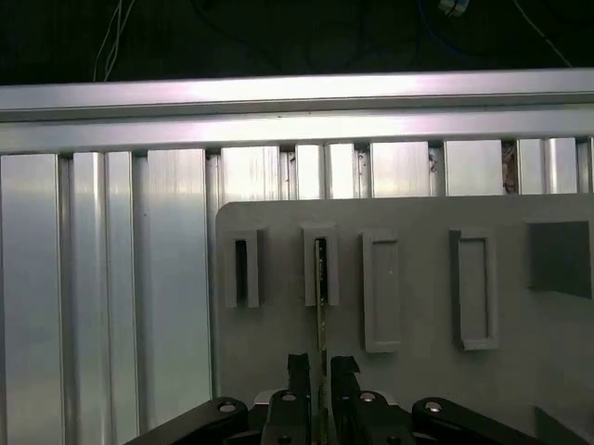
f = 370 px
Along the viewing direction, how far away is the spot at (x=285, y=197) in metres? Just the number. 0.198
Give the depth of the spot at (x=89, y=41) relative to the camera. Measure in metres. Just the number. 1.032
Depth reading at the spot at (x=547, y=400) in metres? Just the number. 0.186
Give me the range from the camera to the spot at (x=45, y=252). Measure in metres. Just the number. 0.195
